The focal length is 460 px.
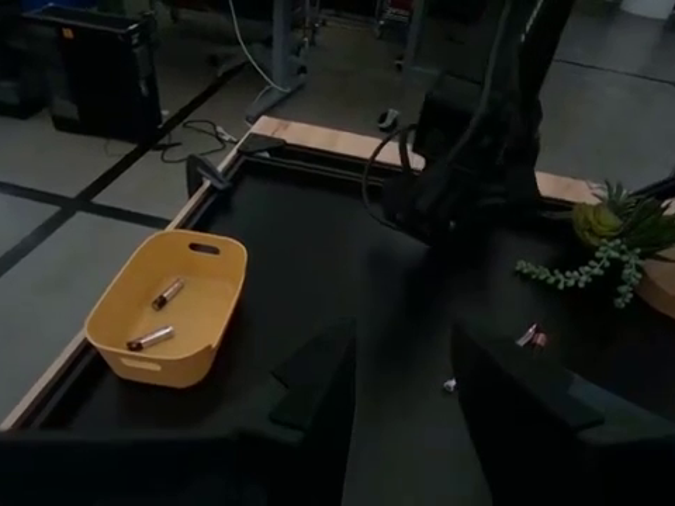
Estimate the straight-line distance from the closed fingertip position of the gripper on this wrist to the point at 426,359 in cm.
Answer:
37.1

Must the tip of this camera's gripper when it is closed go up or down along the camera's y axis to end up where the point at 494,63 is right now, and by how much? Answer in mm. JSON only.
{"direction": "up", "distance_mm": 191}

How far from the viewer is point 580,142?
9.347 feet

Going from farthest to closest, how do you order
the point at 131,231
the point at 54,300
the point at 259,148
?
the point at 131,231 → the point at 54,300 → the point at 259,148

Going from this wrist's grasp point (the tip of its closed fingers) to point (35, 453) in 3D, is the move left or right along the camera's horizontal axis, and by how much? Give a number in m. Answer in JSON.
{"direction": "left", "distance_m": 0.038}

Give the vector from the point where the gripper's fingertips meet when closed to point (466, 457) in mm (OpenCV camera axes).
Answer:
(96, 158, 278)

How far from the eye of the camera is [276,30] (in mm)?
2807

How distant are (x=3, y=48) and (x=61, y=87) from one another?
0.309m

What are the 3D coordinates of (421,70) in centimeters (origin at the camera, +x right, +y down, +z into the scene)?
(64.8, -140.6, 349.6)

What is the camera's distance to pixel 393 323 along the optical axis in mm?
493

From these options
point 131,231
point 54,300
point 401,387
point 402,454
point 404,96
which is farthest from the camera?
point 404,96

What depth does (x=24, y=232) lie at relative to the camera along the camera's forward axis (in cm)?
176.1

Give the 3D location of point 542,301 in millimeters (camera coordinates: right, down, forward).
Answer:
(248, 59, 539)

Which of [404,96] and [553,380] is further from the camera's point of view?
[404,96]

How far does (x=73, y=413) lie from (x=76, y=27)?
2205 millimetres

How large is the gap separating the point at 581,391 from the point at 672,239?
0.583 metres

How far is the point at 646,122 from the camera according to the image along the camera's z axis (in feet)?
10.608

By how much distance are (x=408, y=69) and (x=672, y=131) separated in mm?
1965

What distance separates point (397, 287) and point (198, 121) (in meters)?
2.334

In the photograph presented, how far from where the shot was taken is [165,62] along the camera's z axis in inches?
124.46

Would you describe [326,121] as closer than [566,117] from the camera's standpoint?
Yes

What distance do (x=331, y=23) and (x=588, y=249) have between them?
171.52 inches

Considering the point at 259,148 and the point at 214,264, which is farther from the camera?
the point at 259,148

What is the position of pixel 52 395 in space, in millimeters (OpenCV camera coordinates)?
(-235, 118, 384)

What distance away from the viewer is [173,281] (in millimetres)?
493

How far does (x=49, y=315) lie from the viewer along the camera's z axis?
1.472 m

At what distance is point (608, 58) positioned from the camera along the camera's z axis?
170.77 inches
